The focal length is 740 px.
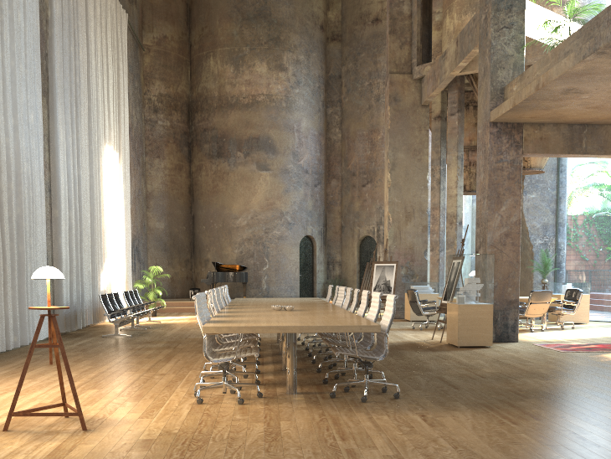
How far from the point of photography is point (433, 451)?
16.0 feet

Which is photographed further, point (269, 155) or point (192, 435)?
point (269, 155)

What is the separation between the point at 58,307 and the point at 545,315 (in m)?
12.3

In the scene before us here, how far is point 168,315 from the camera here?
71.6ft

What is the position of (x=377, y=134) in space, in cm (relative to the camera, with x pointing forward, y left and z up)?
(2705, -257, 335)

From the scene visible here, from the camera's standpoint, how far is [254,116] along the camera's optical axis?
26418mm

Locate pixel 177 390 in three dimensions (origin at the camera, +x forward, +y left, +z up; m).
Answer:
(7.63, 1.35, -1.69)

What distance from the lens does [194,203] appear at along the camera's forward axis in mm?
27641

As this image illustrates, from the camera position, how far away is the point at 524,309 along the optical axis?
15457mm

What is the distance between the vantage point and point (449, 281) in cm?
4426

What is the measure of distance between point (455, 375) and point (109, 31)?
14.8m

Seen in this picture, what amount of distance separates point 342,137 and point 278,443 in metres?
23.8

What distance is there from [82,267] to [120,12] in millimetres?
8875

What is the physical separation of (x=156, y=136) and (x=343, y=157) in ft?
22.4

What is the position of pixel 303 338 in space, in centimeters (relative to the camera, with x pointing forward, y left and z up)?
(1379, 4, -206)

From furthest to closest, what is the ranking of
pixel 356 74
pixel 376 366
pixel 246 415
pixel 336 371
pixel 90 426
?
pixel 356 74 > pixel 376 366 > pixel 336 371 > pixel 246 415 > pixel 90 426

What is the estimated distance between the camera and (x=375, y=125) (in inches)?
1067

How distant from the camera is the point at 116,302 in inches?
616

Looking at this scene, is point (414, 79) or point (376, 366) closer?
point (376, 366)

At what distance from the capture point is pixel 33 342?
583 cm

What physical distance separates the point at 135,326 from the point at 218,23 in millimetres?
13800

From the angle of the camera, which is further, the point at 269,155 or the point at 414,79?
the point at 269,155

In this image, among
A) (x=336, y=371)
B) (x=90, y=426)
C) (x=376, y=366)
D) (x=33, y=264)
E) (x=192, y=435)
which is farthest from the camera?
(x=33, y=264)
